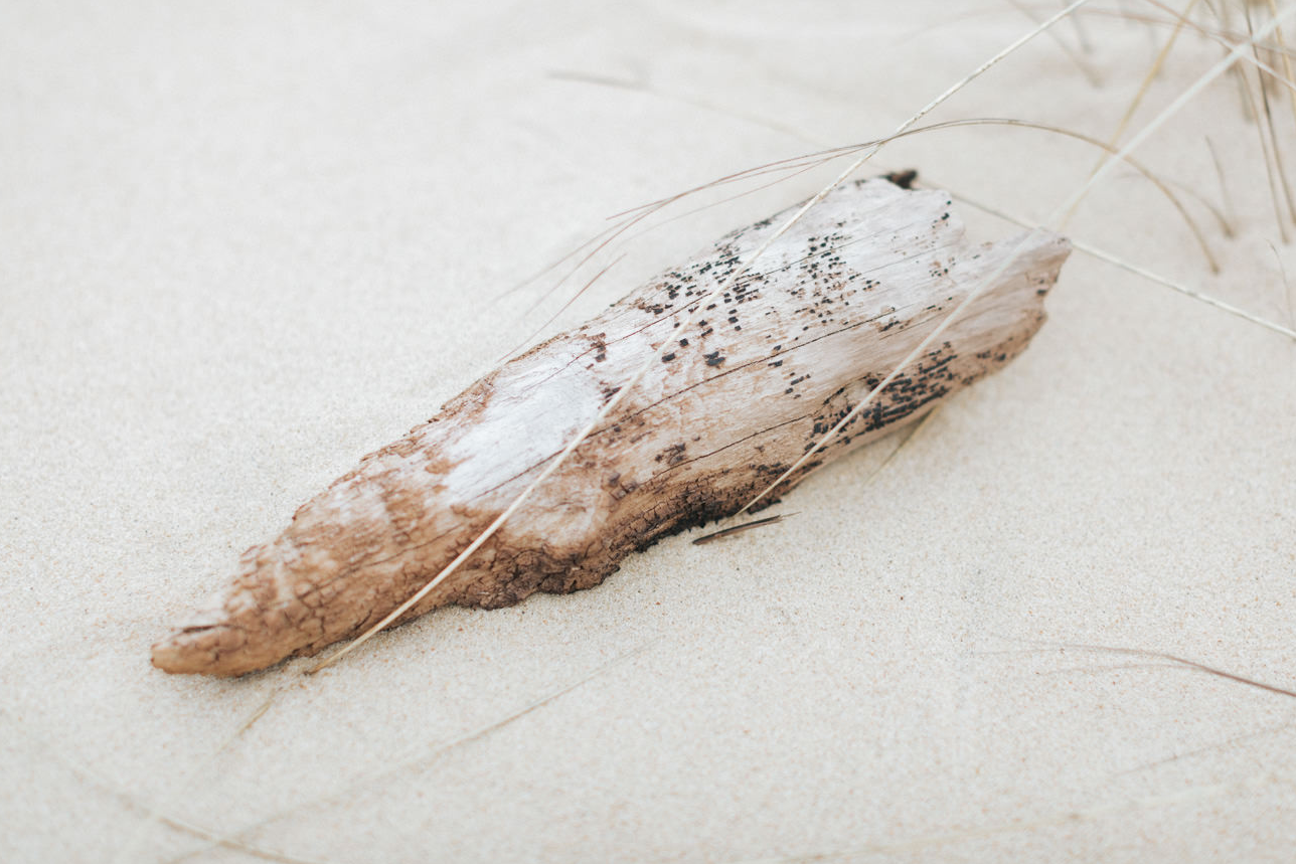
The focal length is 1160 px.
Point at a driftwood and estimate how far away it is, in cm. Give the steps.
Position in the image: (651, 436)
Edges: (153, 662), (1059, 239)
Size in the image = √((1059 − 153)² + (662 − 239)²) = 1000 px
True size ≈ 28.0 cm
Depth = focal length × true size ÷ size in the image = 1160 × 28.0 ÷ 1000 = 32.5 cm
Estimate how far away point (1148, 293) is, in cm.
42.3
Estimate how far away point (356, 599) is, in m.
0.307
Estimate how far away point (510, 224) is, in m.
0.445
